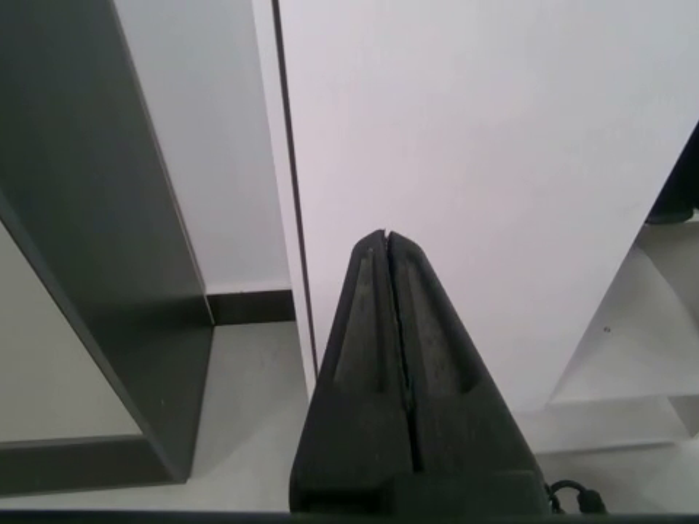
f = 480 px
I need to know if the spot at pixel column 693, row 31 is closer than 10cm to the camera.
nope
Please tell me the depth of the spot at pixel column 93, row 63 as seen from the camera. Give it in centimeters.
46.1cm
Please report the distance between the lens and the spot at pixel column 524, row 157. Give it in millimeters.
326mm
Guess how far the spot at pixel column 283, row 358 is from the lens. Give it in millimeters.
794mm
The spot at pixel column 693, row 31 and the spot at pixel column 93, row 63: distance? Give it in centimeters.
48.7cm
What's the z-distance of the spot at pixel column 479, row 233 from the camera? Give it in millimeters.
370mm
